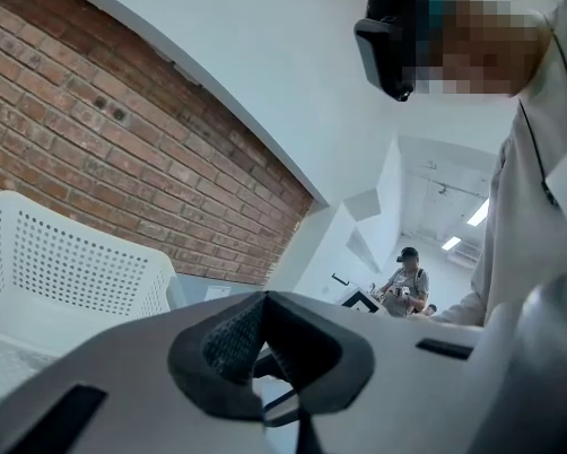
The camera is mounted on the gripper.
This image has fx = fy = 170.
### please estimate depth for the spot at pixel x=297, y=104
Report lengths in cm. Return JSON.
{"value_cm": 56.2}

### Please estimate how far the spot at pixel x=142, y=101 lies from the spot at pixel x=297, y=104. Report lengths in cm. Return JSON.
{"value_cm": 54.2}

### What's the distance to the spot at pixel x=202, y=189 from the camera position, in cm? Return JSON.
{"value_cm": 58.0}

